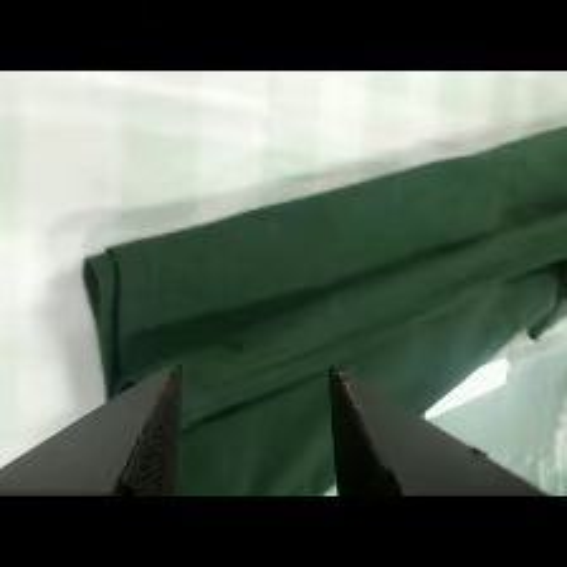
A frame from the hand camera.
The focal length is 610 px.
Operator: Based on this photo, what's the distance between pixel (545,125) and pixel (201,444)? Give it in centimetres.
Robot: 41.2
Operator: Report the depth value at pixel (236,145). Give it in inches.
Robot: 10.9
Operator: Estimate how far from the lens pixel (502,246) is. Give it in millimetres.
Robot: 442
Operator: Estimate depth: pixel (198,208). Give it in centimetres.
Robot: 26.6
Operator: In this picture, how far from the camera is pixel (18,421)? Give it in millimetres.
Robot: 222
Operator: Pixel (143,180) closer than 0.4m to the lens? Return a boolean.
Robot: true
